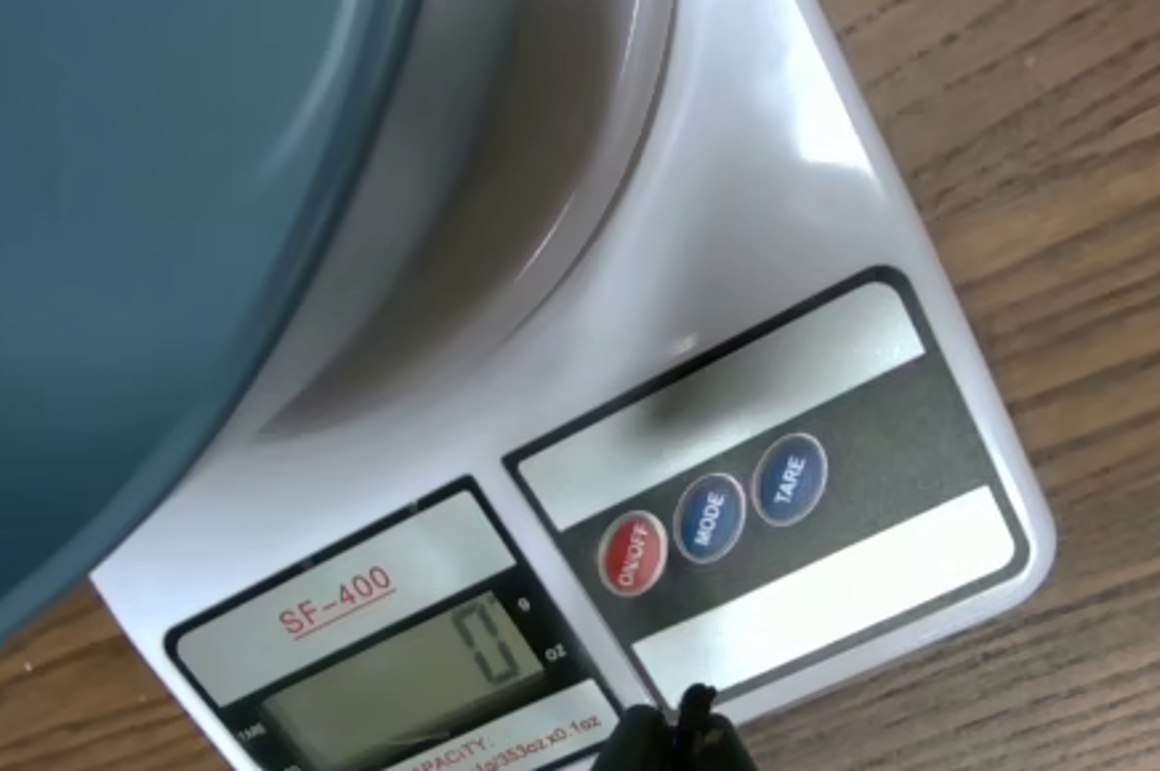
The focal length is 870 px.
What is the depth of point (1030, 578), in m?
0.140
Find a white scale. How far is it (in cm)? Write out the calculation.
Position in the image: (687, 487)
Endpoints: (97, 587), (919, 223)
Span in pixels = sqrt((919 - 97)^2 + (587 - 223)^2) = 899 px
Real span ≈ 14.9 cm
Distance = focal length * real span / span in pixels = 870 * 14.9 / 899 = 14.4 cm
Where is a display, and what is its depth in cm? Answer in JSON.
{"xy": [373, 708], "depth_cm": 15.3}
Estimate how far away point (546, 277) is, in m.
0.127
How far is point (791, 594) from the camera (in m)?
0.142
